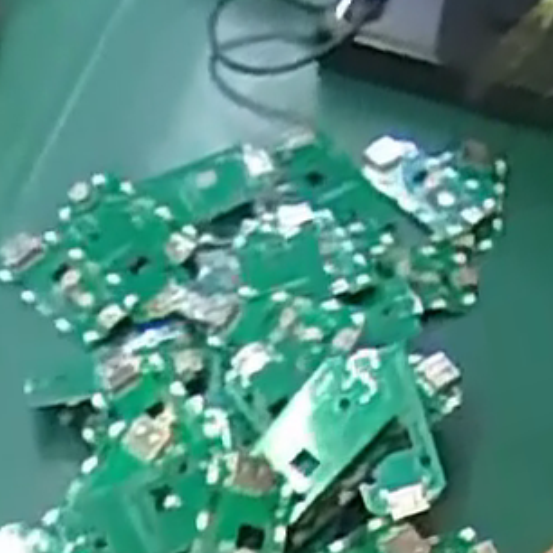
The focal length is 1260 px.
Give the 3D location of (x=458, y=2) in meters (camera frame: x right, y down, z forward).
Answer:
(0.079, -0.118, 0.560)

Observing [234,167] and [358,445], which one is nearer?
[358,445]

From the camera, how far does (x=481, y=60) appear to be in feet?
1.89

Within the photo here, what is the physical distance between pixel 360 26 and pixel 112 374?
22.7 cm

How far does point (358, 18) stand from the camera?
0.61m

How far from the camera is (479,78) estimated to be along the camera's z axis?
58.2cm

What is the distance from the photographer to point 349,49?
598 mm

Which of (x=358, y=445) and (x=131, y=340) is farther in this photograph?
(x=131, y=340)

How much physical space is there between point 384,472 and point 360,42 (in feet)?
0.79

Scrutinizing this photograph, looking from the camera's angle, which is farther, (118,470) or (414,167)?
(414,167)

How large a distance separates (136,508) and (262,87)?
268 mm

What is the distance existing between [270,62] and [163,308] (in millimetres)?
179

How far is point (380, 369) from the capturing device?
1.471ft

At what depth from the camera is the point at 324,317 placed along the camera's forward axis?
471 millimetres

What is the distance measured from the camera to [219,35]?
2.054 ft

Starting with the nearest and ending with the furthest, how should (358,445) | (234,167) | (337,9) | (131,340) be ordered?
(358,445), (131,340), (234,167), (337,9)

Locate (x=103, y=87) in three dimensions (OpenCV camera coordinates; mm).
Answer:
(-81, -89, 625)

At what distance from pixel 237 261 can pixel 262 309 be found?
3.9cm

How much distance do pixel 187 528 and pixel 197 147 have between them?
0.26 meters

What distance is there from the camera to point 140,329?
50.1cm

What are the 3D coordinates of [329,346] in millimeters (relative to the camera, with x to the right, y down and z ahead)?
(19, 25, 459)

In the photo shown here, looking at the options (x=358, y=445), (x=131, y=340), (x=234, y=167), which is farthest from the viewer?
(x=234, y=167)

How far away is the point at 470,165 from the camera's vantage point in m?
0.57
